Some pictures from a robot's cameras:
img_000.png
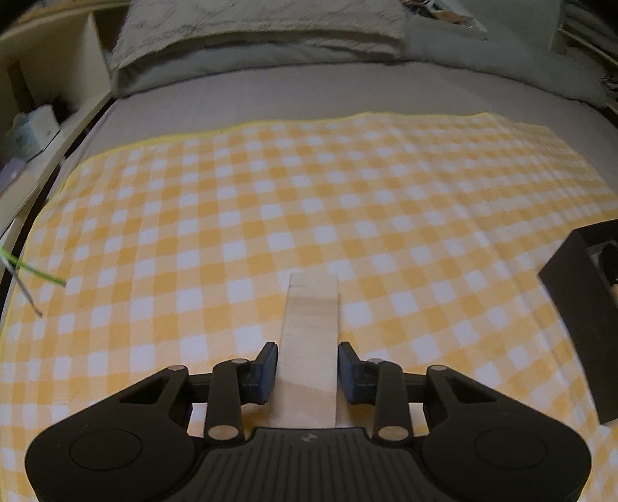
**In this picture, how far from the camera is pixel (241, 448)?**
5.5 cm

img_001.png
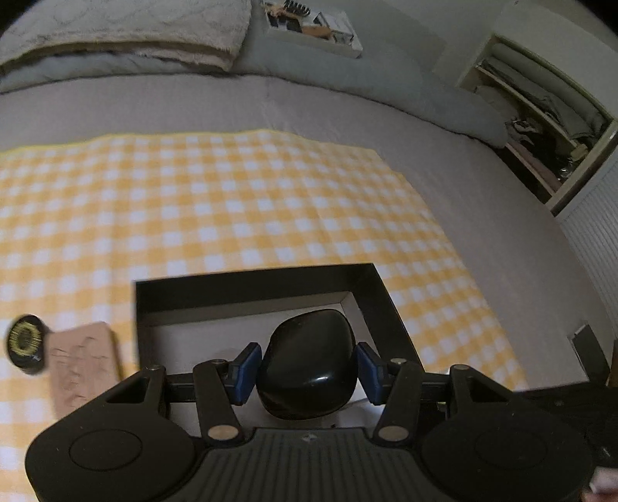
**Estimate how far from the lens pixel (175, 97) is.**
45.3 cm

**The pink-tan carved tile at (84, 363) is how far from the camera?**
16.3 cm

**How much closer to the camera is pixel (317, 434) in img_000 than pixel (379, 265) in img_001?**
29.4 cm

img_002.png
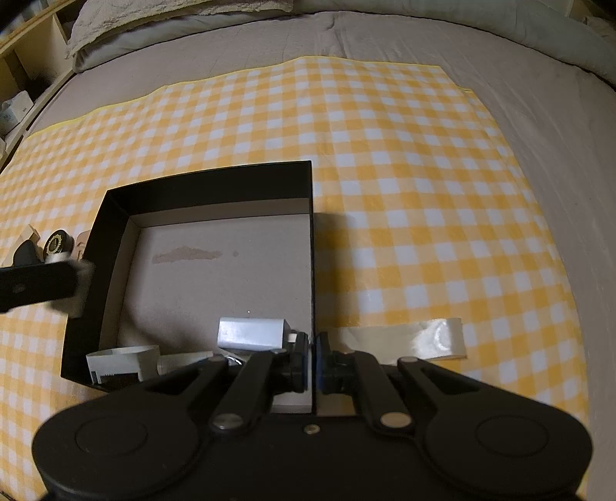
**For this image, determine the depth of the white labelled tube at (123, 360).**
15.6 cm

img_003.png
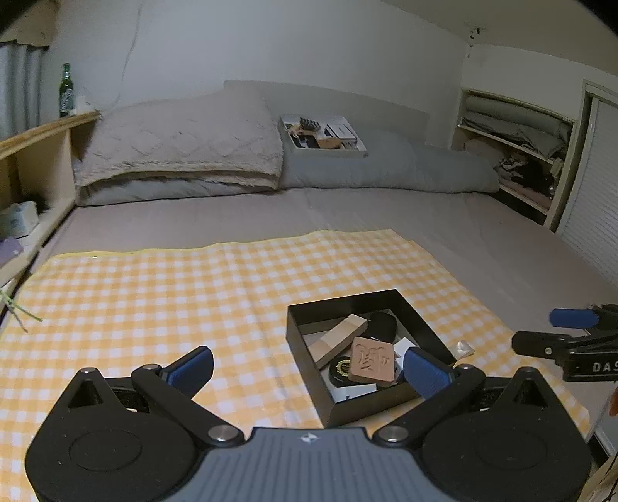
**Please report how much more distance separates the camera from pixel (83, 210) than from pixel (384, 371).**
32.6 cm

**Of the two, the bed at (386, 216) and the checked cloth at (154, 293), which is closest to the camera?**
the checked cloth

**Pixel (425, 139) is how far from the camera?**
149.0 cm

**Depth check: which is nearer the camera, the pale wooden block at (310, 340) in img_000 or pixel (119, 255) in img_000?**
the pale wooden block at (310, 340) in img_000

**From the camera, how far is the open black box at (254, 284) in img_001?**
22.0 cm

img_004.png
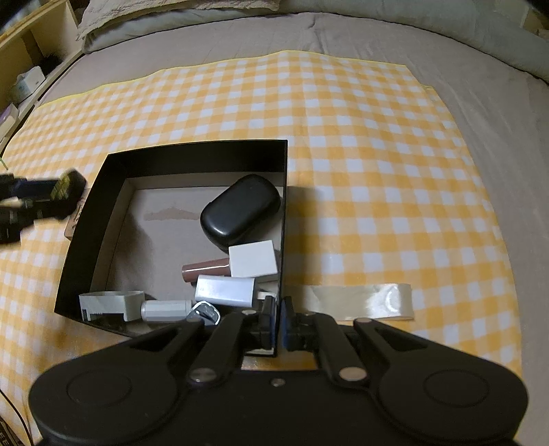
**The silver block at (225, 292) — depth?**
18.8 cm

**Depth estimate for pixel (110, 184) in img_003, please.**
73.0 cm

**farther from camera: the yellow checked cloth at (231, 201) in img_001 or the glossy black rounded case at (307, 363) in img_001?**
the yellow checked cloth

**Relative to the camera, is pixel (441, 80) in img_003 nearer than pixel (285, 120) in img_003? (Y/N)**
N

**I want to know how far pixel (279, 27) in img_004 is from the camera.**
49.2 cm

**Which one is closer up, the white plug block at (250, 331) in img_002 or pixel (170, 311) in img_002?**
the white plug block at (250, 331) in img_002

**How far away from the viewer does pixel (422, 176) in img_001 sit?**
58.3 cm

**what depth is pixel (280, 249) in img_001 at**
31.6 cm

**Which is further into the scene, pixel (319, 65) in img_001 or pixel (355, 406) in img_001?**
pixel (319, 65) in img_001

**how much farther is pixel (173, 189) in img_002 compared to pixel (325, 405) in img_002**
4.8 cm

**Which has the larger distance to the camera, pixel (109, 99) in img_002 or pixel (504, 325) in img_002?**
pixel (109, 99) in img_002

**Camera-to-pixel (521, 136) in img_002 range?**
31.9 cm

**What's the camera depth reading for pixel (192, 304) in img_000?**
19.9 cm

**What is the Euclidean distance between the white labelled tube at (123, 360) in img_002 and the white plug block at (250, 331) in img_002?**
9.5 cm

